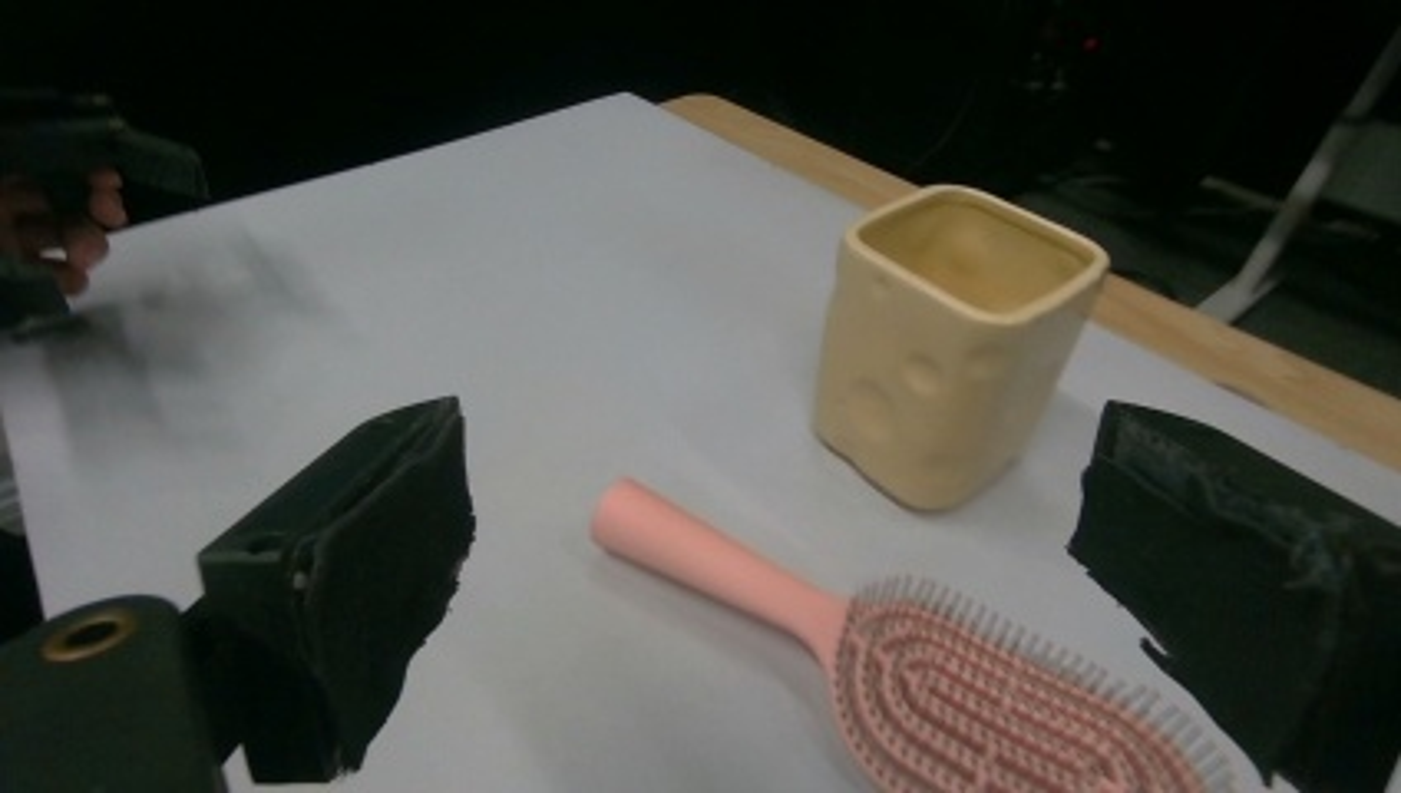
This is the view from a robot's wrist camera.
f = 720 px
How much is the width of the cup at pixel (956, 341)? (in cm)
about 10.0 centimetres

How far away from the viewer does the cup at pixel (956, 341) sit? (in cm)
about 25.6 centimetres

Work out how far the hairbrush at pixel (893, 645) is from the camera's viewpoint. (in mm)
about 254 millimetres

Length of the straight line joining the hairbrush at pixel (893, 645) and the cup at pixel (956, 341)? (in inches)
about 4.3 inches

